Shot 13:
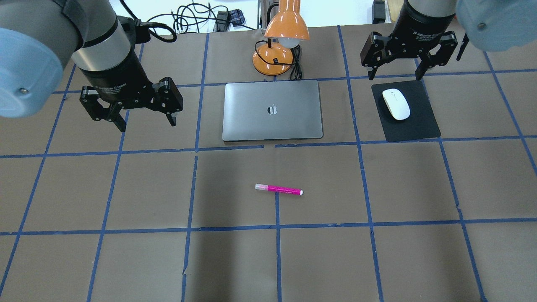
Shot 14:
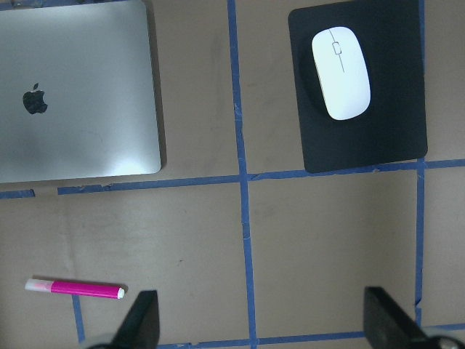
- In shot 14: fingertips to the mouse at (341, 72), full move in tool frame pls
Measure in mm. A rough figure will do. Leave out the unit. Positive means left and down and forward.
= (-116, -158, 261)
